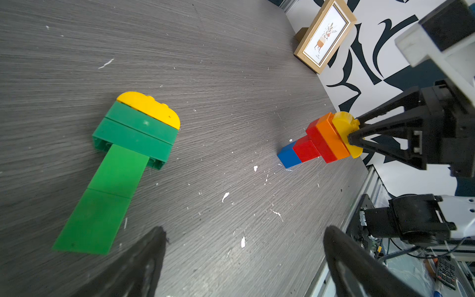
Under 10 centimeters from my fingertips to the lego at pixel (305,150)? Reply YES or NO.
NO.
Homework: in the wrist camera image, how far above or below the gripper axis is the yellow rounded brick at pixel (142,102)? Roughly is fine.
4 centimeters up.
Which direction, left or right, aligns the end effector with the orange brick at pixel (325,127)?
Right.
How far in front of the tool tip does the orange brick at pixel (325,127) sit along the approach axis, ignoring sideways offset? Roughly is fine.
Approx. 17 centimeters.
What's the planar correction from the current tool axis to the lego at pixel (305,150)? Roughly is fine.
11 centimeters right, then 5 centimeters down.
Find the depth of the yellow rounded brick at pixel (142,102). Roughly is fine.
Approx. 17 centimeters.
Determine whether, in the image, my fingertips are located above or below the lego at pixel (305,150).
Below.
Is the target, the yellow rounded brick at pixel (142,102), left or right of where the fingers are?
Left.
